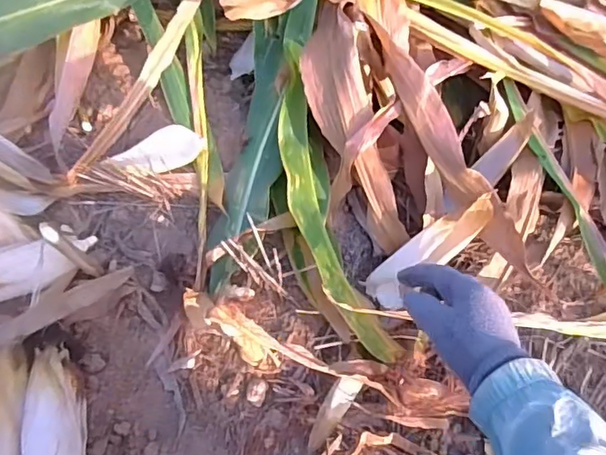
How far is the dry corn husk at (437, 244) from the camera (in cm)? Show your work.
Endpoints: (376, 300), (489, 192)
Physical size ≈ 21.9 cm
Apparent size = sqrt((489 - 376)^2 + (300 - 192)^2) = 156 px
Focal length ≈ 520 px
Depth = focal length * physical size / apparent size = 520 * 21.9 / 156 = 73.0 cm
